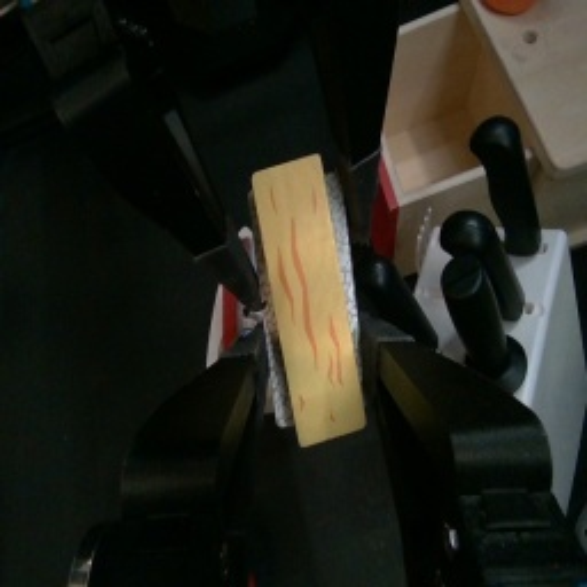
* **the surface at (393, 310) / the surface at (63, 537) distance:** 26.2 cm
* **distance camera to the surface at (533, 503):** 7.0 cm
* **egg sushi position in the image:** (312, 299)
